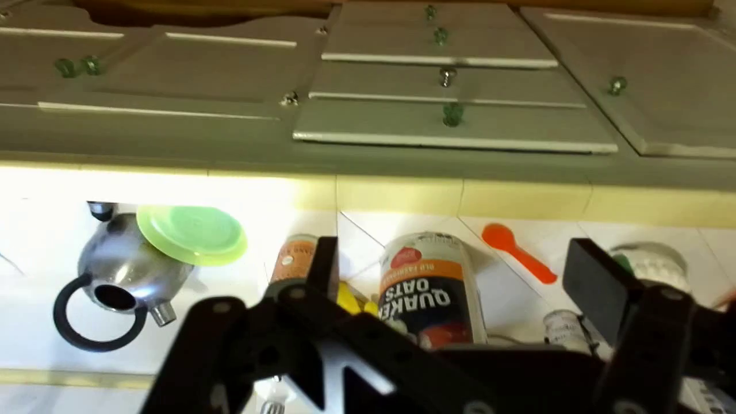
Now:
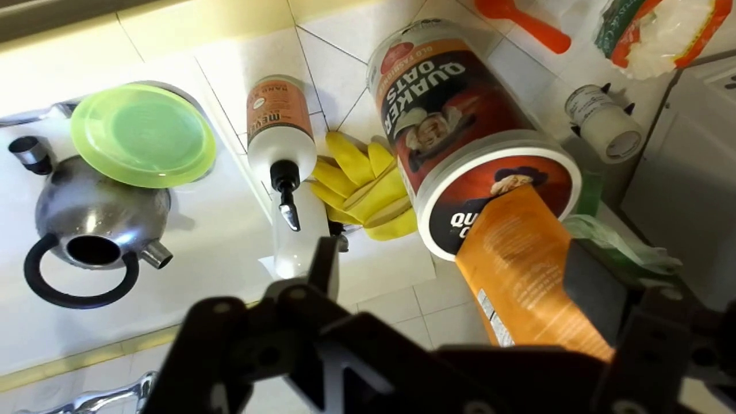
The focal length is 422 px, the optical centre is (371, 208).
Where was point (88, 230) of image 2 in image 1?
[117, 281]
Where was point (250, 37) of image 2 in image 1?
[300, 209]
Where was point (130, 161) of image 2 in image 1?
[173, 235]
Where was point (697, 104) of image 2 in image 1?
hidden
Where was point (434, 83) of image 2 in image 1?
[423, 305]
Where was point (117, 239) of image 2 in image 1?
[136, 294]
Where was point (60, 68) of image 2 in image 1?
[152, 190]
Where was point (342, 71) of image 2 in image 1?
[363, 245]
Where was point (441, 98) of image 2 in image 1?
[423, 322]
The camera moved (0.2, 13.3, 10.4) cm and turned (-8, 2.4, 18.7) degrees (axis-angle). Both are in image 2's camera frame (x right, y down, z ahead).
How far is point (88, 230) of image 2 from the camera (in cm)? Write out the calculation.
Match in image 1: (117, 281)
Lens distortion: small
Corrected for the turn = (117, 281) rotated by (8, -2.4, -18.7) degrees = (128, 303)
Shift in y = 303 - 230 = 73 px
Pixels from centre = 303 - 208 = 95 px
Depth = (focal length × move down - pixels from centre × move ahead) / shift = (422 × 13.3 - 95 × 10.4) / 73 = (5612.6 - 988) / 73 = 4624.6 / 73 = 63.4 cm
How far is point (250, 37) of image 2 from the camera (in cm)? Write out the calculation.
Match in image 1: (300, 209)
Lens distortion: small
Corrected for the turn = (300, 209) rotated by (8, -2.4, -18.7) degrees = (276, 177)
Shift in y = 177 - 37 = 140 px
Pixels from centre = 177 - 208 = -31 px
Depth = (focal length × move down - pixels from centre × move ahead) / shift = (422 × 13.3 - (-31) × 10.4) / 140 = (5612.6 - (-322.4)) / 140 = 5935 / 140 = 42.4 cm
